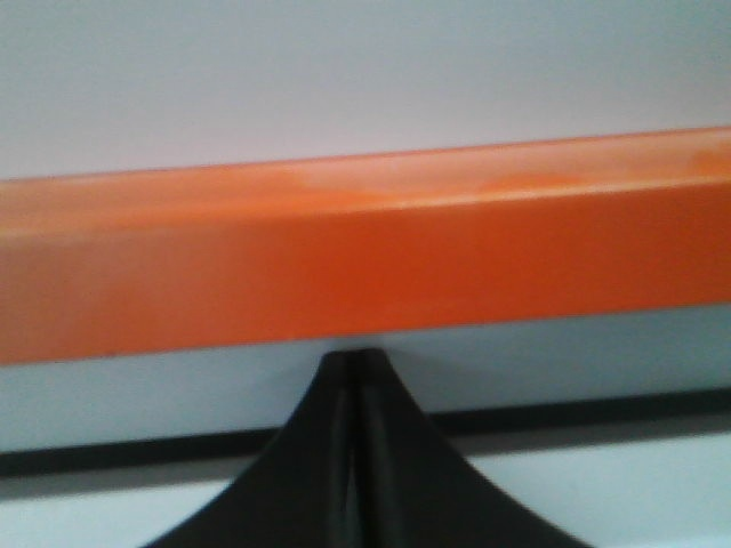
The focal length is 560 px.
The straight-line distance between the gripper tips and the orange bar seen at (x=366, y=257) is 4.7 centimetres.
